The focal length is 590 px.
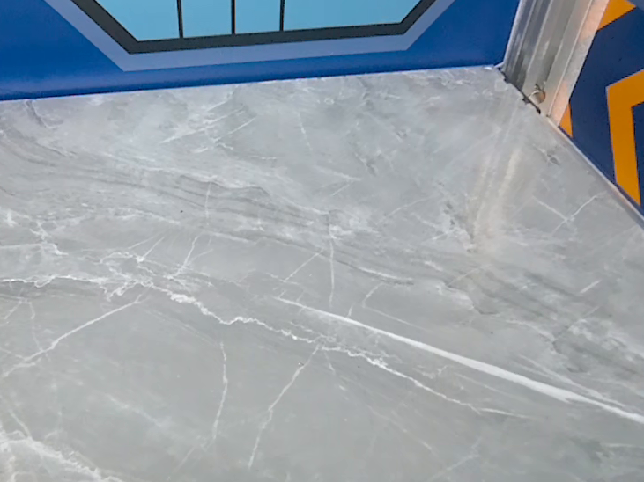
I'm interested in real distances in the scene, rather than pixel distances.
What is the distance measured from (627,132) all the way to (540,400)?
0.850 feet

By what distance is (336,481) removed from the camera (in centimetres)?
20.3

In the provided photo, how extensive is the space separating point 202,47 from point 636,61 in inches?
11.31

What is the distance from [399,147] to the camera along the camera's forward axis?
36.8 cm

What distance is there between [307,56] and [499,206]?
0.655ft

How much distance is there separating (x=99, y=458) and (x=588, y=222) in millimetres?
263

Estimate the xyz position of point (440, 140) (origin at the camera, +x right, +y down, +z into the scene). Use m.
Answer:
(0.068, -0.054, 0.378)

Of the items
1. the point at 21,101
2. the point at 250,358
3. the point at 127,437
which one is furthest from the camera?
the point at 21,101

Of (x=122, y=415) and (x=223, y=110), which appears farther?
(x=223, y=110)

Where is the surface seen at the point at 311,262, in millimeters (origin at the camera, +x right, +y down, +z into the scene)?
(-7, 11, 287)

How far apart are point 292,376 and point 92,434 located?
0.262 feet

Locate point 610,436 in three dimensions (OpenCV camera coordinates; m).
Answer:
(0.105, 0.069, 0.231)

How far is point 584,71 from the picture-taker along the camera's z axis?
47.4 cm

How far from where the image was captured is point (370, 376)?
0.239 m

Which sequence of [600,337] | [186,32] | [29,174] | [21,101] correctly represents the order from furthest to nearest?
[186,32] → [21,101] → [29,174] → [600,337]

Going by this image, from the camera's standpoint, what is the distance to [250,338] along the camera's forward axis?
0.815ft

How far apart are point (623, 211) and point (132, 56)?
32.3cm

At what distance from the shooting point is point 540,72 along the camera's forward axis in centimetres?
49.0

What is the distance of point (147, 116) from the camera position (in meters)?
0.375

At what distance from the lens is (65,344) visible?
234 mm

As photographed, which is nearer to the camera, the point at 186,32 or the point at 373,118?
the point at 373,118

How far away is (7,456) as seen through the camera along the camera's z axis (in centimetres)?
19.4

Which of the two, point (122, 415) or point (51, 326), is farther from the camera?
point (51, 326)
